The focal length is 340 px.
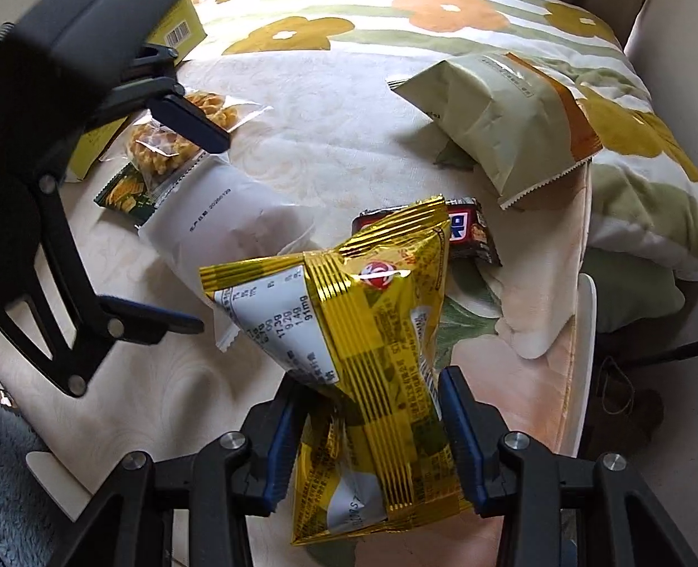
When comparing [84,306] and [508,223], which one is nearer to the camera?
[84,306]

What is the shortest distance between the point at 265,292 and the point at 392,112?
185mm

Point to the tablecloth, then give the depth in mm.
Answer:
(325, 131), 220 mm

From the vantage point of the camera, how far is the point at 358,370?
8.9 centimetres

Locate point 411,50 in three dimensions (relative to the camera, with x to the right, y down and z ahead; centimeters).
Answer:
(11.7, -46.4, 55.8)

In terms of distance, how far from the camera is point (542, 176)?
0.504 feet

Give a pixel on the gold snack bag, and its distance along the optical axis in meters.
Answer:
(364, 354), 0.090 meters

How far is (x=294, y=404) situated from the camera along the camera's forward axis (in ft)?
0.300

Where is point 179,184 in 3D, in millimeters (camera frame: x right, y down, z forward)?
(-101, -58, 179)

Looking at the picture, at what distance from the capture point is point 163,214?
169 millimetres

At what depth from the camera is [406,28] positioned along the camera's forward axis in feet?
1.953

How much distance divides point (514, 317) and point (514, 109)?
10.7 centimetres

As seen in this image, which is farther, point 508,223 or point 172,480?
point 508,223

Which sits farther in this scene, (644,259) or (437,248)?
(644,259)

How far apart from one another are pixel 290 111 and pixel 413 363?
0.220 meters

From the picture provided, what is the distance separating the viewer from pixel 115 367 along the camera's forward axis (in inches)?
6.68

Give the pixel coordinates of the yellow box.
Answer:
[175, 28]

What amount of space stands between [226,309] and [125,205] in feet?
0.604

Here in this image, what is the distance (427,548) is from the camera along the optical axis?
115 millimetres

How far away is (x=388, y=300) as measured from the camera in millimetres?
91
